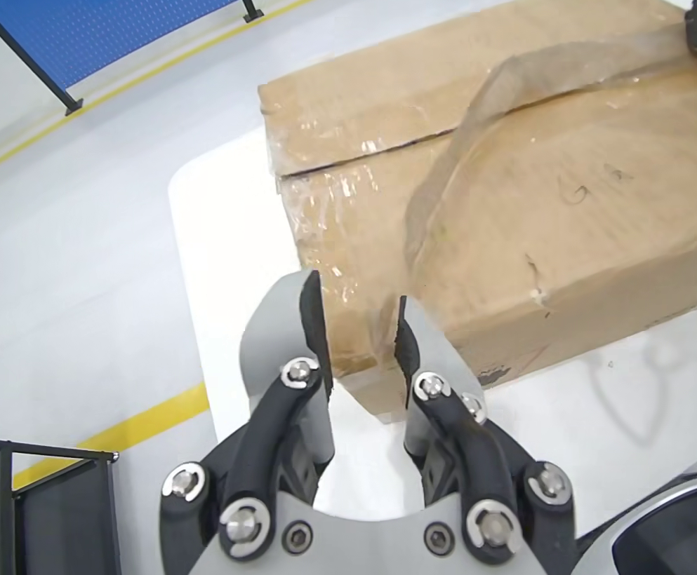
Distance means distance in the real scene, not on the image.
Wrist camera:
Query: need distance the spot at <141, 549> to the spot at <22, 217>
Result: roughly 1.951 m
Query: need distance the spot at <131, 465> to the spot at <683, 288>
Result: roughly 1.361 m
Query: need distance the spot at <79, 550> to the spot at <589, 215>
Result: roughly 1.404 m
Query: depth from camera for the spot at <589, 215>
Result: roughly 0.153 m
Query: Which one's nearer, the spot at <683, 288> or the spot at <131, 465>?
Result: the spot at <683, 288>
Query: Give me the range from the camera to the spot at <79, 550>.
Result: roughly 0.892 m
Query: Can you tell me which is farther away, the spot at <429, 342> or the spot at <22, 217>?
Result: the spot at <22, 217>
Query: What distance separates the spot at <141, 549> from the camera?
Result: roughly 0.904 m
